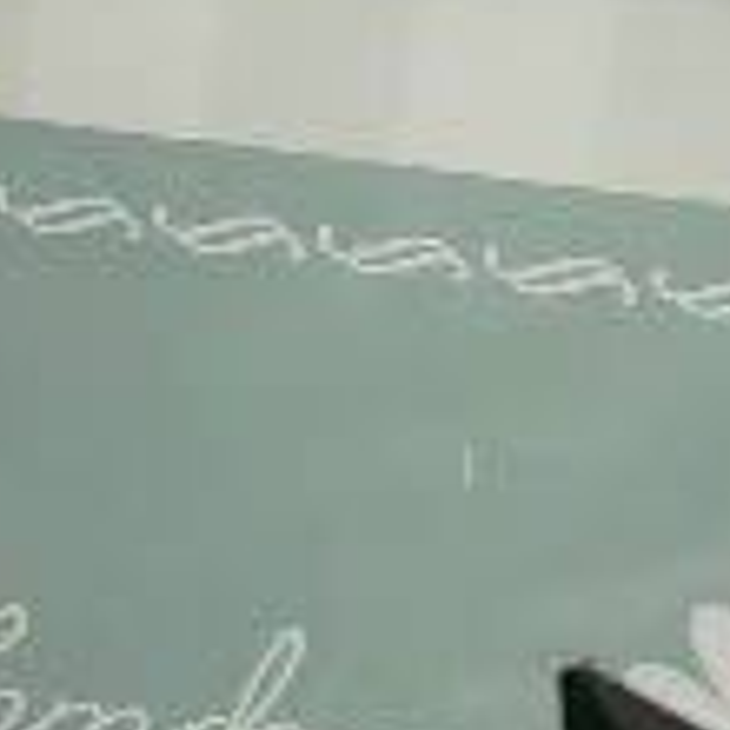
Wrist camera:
Input: Range to the spot at <235, 693>? A rough figure will do. Say it as you would aloud.
Output: Thirty-seven centimetres.
Input: From the camera, how far is the spot at <202, 474>? A rough figure will do. Say it as you would aloud.
Output: Thirty-six centimetres.
Input: How far into the scene is the spot at <189, 136>, counting from the camera? A rough figure will do. Say it as you would aloud.
Output: Thirty-three centimetres.
Input: Work out how far the spot at <574, 447> is from the camera's viewpoint. A rough figure will do. Say it as you would aloud.
Output: Thirty-five centimetres.
Input: What distance is there between the spot at <189, 321> and the spot at <574, 447>? A rough figure will do. Say it as you would aloud.
Output: Nine centimetres.
Input: Please tell me the depth of the spot at <189, 321> as seen from the camera. A rough figure will do. Say it as you would aloud.
Output: Thirty-four centimetres.
Input: Check: the spot at <116, 560> nearer than 20 centimetres to camera? Write 1 for yes and 0 for no.
Output: 0
Input: Distance of the spot at <554, 9> from the lens? A rough figure will do. Say it as you would aloud.
Output: Thirty-two centimetres.
